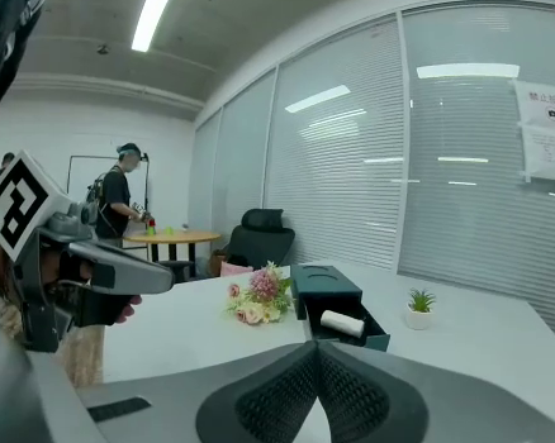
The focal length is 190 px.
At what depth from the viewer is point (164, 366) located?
23.1cm

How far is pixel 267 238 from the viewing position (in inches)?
51.97

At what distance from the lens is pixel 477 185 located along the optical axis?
1.781 feet

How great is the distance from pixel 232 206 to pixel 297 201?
0.932 metres

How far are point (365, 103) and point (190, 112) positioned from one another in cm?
344.9

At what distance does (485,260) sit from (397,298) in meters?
0.485

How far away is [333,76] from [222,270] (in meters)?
1.500

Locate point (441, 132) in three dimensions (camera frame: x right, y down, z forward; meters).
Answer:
(0.734, -0.451, 0.662)

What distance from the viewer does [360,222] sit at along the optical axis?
3.156ft

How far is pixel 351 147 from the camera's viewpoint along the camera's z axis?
102.5 centimetres

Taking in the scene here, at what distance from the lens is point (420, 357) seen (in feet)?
0.743

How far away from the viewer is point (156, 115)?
301.5cm

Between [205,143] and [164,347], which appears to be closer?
[164,347]

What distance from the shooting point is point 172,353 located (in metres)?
0.263

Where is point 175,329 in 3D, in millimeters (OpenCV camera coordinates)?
(-211, 206, 334)

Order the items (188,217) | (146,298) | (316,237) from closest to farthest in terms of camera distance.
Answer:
(146,298) < (316,237) < (188,217)

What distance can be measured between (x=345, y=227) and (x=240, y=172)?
51.14 inches

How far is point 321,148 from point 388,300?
1.009 metres

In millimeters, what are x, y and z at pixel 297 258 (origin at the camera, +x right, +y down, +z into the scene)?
(133, 260, 1308)

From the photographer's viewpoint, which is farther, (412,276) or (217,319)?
(412,276)

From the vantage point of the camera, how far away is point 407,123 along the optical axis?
0.768m

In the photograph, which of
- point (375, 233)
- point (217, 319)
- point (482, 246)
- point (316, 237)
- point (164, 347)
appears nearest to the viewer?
point (164, 347)

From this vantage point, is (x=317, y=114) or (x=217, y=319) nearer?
(x=217, y=319)
